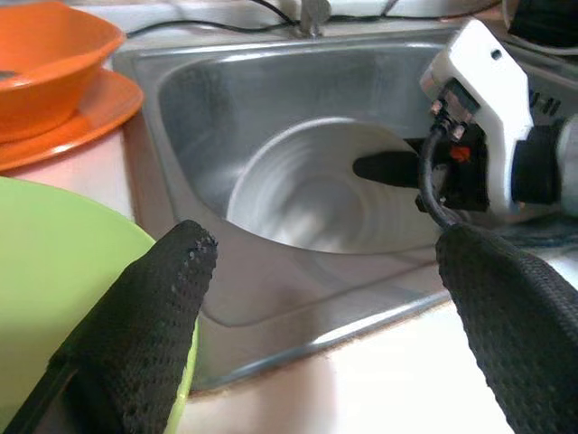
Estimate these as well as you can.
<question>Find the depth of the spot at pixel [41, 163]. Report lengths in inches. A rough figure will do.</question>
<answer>9</answer>
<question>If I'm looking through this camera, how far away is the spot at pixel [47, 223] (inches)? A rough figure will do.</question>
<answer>7</answer>
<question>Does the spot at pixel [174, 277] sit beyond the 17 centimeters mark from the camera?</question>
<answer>no</answer>
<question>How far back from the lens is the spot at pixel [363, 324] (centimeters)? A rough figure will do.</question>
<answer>16</answer>
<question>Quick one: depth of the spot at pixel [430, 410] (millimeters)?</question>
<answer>136</answer>
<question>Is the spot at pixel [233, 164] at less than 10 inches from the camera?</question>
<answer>no</answer>
